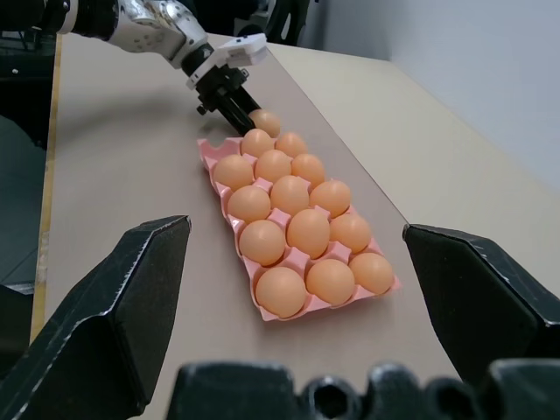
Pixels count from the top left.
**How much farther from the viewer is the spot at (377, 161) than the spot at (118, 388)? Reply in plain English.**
I'd say 44.0cm.

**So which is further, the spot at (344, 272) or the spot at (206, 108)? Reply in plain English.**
The spot at (206, 108) is the farther one.

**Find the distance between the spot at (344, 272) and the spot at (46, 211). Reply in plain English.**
My estimate is 26.5cm.

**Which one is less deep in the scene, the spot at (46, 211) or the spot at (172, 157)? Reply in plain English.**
The spot at (46, 211) is in front.

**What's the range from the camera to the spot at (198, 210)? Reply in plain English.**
Looks like 34.8cm.

